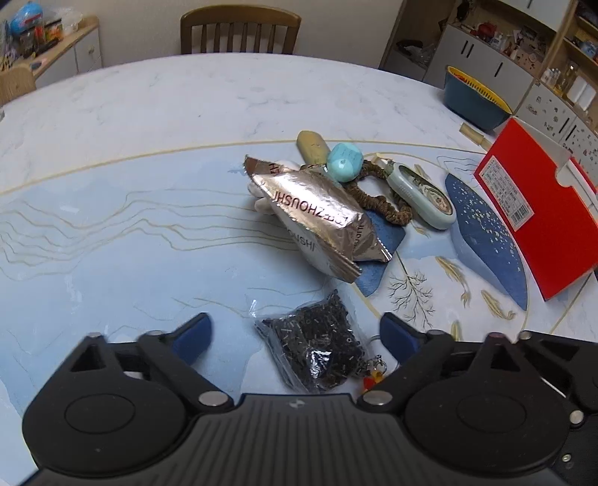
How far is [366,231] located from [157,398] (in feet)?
0.505

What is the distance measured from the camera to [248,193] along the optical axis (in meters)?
0.224

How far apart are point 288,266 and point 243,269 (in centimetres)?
3.1

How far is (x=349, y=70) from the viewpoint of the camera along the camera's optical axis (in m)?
0.463

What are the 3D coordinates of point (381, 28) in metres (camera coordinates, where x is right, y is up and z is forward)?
(0.410, 1.058, 0.987)

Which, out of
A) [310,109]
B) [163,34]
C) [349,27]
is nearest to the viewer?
[310,109]

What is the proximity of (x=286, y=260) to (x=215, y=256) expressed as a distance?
1.95 inches

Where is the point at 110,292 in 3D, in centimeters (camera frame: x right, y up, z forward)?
(-12.3, -2.9, 15.4)

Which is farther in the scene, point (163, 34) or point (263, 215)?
point (163, 34)

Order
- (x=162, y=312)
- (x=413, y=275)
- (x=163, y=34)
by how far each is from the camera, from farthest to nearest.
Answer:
(x=163, y=34)
(x=413, y=275)
(x=162, y=312)

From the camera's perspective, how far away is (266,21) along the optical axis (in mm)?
789

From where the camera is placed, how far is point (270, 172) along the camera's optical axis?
166 mm

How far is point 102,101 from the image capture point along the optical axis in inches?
10.89

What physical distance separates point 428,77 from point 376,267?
2769 millimetres

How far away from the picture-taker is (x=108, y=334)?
13.9cm

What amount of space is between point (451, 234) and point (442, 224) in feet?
0.079

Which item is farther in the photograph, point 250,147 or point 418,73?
point 418,73

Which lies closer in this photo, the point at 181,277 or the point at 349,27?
the point at 181,277

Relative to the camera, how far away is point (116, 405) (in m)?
0.050

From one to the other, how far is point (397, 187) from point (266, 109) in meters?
0.184

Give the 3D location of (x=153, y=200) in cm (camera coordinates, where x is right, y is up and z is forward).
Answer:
(-11.4, 3.9, 20.2)

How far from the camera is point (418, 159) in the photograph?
0.314 metres

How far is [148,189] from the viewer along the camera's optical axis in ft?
0.679
